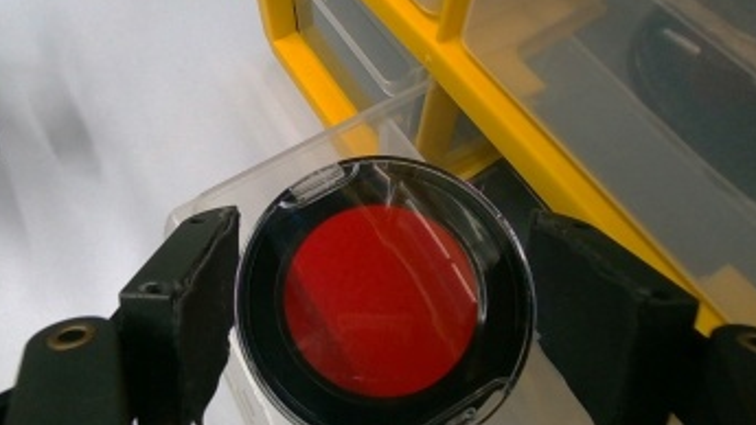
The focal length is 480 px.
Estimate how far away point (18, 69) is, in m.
0.304
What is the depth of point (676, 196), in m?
0.103
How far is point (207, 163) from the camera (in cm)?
26.9
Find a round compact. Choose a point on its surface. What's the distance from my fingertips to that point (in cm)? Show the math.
Where the fingertips would meet: at (372, 231), depth ≈ 11.2 cm
Round compact: at (384, 307), depth ≈ 8.3 cm
Ahead = object depth − fingertip depth = 8.3 − 11.2 = -2.9 cm
Right of the fingertips ≈ 0.0 cm
Down from the fingertips ≈ 1.2 cm
Straight-line distance = √(ahead² + right² + down²) = √((-2.9)² + 0.0² + 1.2²) = 3.1 cm
